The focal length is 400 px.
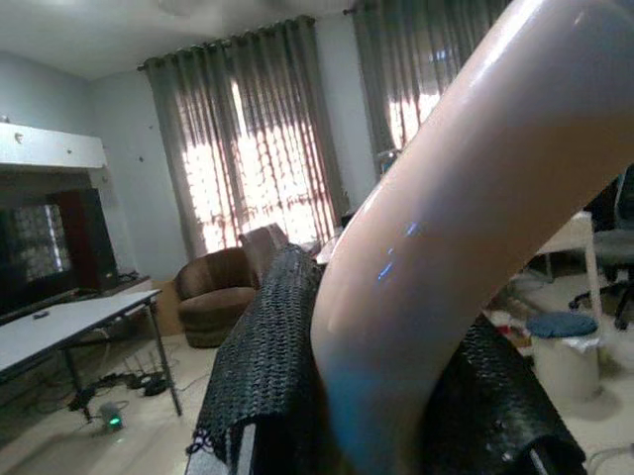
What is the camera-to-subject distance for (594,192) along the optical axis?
6.4 centimetres

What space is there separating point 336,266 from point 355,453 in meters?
0.029

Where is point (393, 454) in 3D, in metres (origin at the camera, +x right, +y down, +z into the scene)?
(0.012, 0.035, 0.063)

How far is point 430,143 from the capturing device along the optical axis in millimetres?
60

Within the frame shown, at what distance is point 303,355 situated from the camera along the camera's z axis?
6.3cm

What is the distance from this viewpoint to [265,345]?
6.4 centimetres

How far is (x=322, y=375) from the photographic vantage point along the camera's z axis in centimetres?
6.1

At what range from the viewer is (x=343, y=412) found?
0.200 feet

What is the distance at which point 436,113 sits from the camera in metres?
0.062

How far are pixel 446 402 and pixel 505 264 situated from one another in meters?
0.023

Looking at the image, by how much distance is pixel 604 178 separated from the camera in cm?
6.3

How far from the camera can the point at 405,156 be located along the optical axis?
0.063 meters

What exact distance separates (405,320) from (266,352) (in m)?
0.022

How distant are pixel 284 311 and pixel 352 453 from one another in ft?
0.081

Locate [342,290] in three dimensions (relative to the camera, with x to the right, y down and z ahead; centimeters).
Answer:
(0.4, 0.8, 6.0)

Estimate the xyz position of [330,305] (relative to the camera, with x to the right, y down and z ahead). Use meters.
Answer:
(0.002, 0.011, 0.061)

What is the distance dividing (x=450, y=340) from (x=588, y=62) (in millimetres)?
43
